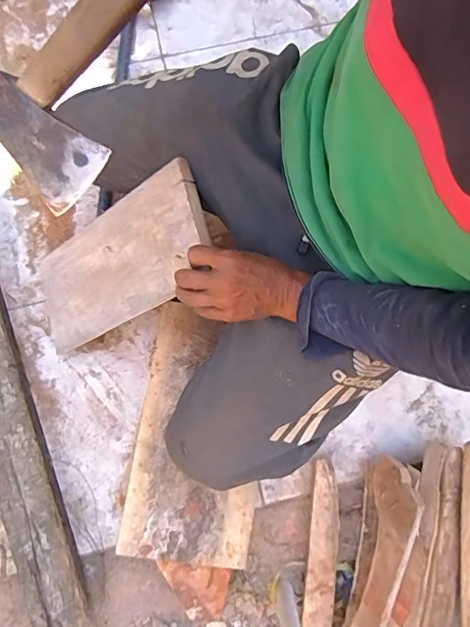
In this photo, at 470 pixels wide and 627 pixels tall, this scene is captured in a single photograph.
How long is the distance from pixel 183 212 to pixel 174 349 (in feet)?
0.863

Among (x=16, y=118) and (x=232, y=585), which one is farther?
(x=232, y=585)

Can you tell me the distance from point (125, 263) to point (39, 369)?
0.277 m

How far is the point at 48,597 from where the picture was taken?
71.9 cm

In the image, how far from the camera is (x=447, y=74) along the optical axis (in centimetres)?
22.8

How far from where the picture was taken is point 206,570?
2.466ft

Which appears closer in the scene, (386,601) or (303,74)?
(303,74)

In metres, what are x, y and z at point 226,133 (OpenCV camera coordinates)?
(-0.008, -0.211, 0.507)

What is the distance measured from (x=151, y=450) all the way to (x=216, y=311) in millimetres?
312

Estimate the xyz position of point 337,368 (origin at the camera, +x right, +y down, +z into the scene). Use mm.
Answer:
(108, 48, 504)

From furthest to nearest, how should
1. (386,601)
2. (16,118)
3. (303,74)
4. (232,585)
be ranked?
(232,585), (386,601), (303,74), (16,118)

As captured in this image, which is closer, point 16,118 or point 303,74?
point 16,118

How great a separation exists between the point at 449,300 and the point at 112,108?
17.48 inches

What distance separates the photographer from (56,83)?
324 mm

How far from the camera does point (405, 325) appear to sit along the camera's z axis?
1.397ft

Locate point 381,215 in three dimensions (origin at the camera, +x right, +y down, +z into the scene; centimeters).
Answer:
(12.9, -9.1, 39.7)

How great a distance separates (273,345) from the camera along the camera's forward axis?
539mm

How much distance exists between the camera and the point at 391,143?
1.131 feet

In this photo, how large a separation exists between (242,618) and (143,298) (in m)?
0.535

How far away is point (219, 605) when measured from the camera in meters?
0.751

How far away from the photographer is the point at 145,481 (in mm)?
736

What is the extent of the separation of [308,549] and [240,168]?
0.579m

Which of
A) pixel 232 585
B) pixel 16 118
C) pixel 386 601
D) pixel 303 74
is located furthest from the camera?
pixel 232 585
